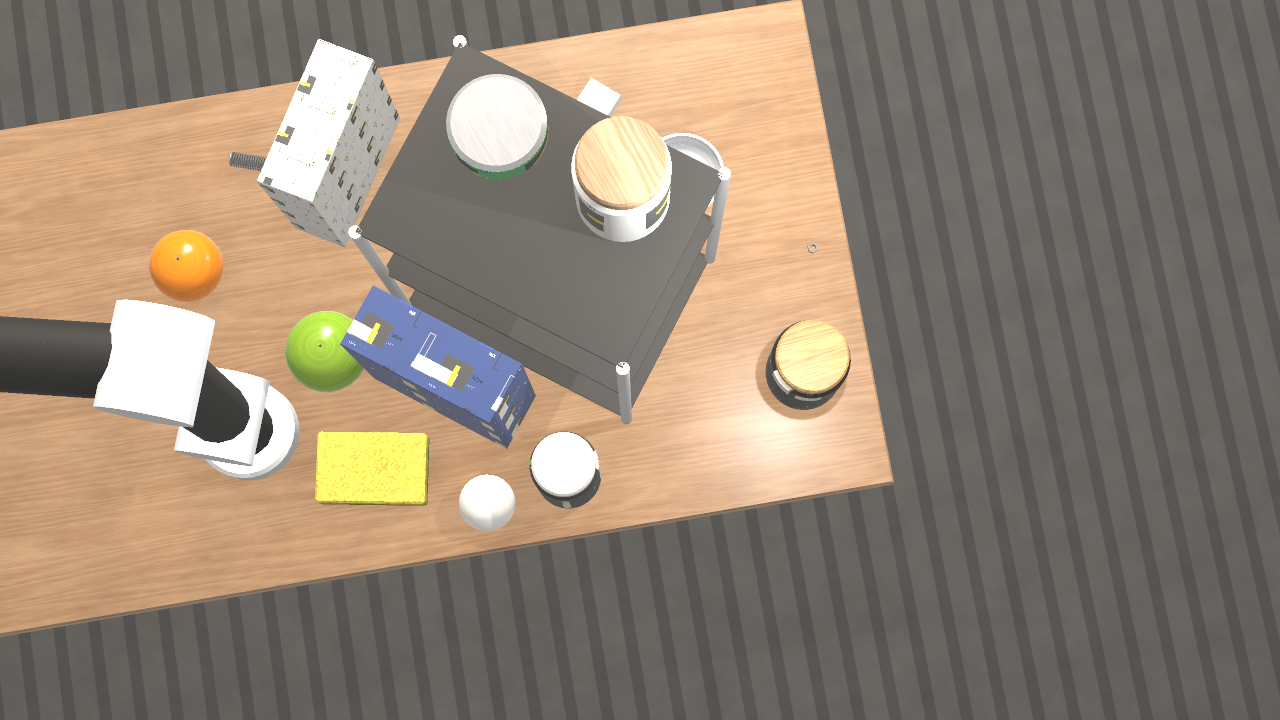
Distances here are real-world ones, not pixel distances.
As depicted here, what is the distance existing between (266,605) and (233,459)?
2.719 ft

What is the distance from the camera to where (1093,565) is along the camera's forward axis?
255.3 cm

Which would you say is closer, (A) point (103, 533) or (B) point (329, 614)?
(A) point (103, 533)

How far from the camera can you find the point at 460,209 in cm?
160.4

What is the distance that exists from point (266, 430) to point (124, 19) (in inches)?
41.08

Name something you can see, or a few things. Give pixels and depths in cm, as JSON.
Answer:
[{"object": "jar", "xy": [807, 364], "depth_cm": 182.4}]

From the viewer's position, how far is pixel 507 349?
6.359 ft

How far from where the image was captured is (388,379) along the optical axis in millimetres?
1841

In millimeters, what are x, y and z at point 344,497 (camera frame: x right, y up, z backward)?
(-298, -139, -1893)

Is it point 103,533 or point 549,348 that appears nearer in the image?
point 549,348

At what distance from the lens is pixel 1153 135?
8.674 feet

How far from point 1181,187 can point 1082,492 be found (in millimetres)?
455

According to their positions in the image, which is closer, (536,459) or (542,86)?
(542,86)

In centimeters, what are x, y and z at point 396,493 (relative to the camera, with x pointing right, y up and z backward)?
(-24.6, -13.5, -189.4)

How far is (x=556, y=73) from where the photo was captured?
6.528 ft

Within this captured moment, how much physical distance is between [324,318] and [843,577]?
95.5 centimetres

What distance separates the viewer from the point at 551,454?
5.892 ft

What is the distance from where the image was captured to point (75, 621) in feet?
6.247
